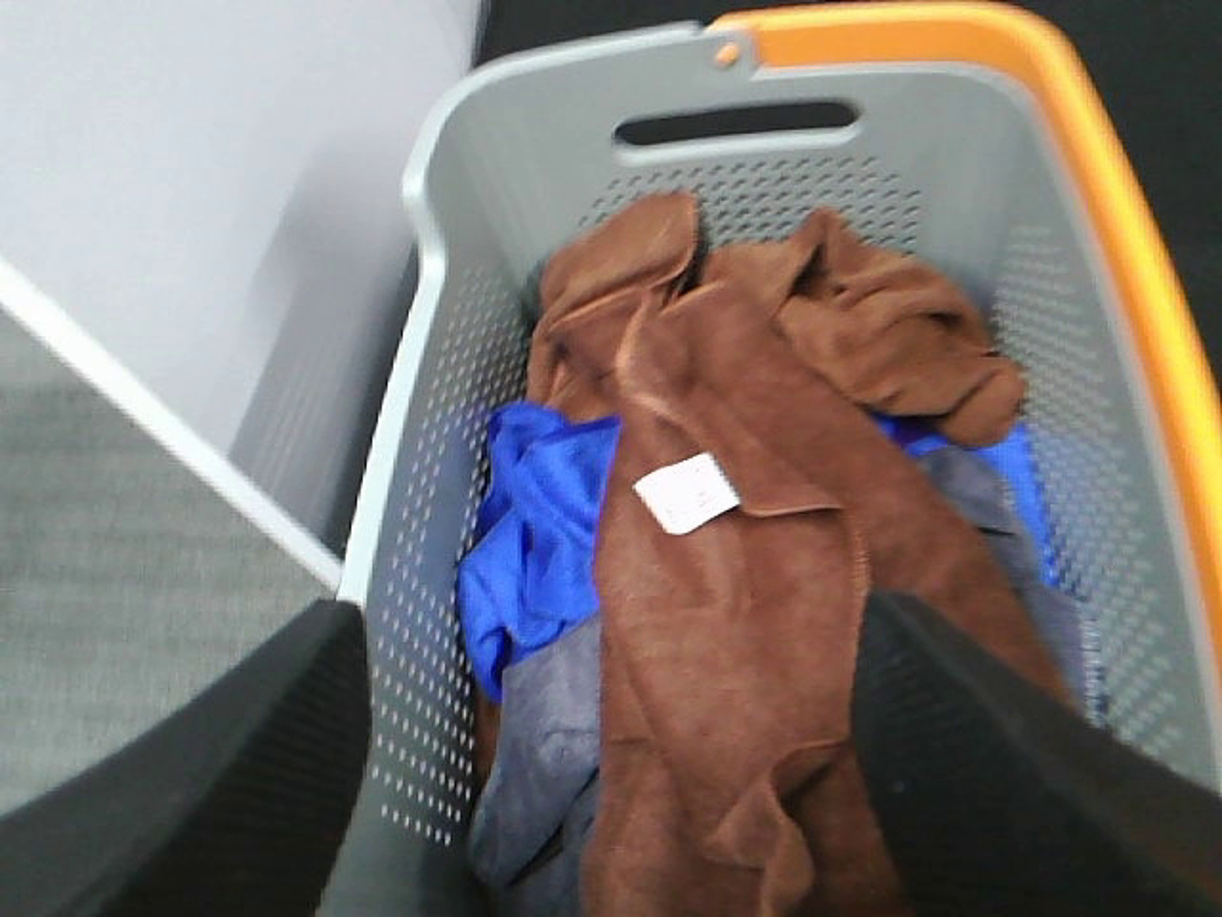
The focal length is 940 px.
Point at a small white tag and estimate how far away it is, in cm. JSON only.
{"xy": [684, 491], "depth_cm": 37.0}
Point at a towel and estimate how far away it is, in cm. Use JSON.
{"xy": [743, 612], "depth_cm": 35.7}
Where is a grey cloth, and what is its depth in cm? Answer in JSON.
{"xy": [545, 765], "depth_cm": 36.6}
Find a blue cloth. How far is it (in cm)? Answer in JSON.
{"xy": [535, 516], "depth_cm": 42.1}
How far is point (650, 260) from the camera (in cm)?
46.6
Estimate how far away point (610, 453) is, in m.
0.427
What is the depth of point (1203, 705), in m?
0.250
